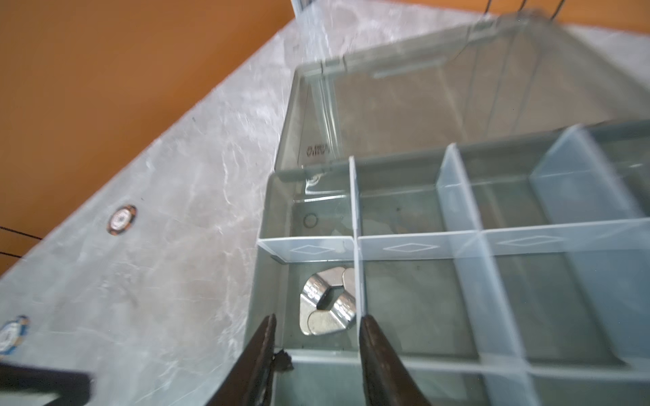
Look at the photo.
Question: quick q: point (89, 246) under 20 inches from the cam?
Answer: yes

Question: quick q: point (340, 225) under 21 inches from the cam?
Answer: yes

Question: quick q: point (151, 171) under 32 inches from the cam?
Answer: yes

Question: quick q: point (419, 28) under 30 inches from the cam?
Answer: yes

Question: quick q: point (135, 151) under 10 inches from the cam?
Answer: no

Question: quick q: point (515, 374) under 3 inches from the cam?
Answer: no

